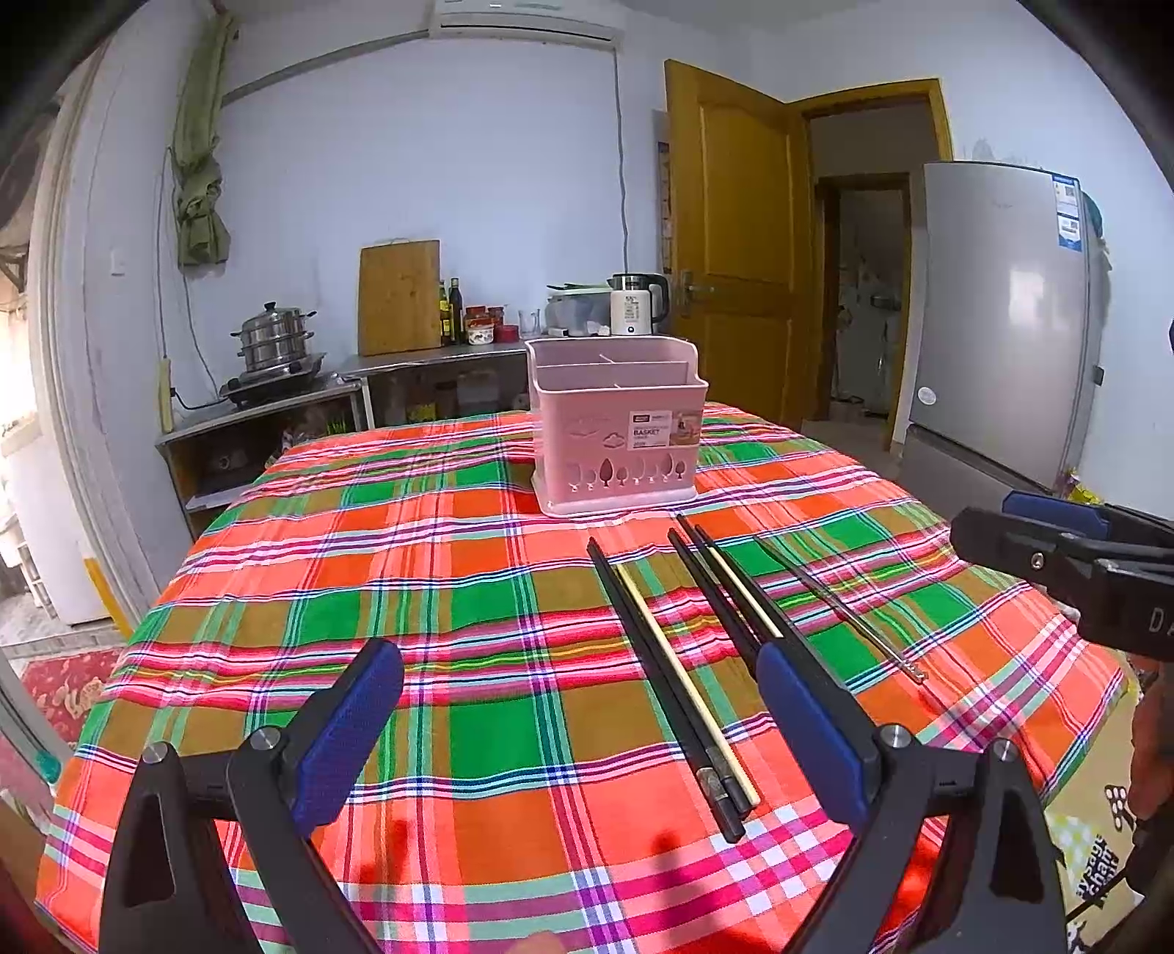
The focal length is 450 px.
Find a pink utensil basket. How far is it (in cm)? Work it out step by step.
Position in the image: (617, 409)
Opposite edges: (534, 428), (701, 421)
Size in pixels = sqrt((701 - 534)^2 + (428 - 421)^2) = 167 px
Actual size ≈ 14.4 cm
Distance = focal length * actual size / size in pixels = 450 * 14.4 / 167 = 38.8 cm
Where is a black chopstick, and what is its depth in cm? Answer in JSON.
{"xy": [703, 759], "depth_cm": 18.0}
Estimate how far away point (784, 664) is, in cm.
9.2
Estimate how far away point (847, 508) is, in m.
0.373
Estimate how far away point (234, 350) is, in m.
1.305
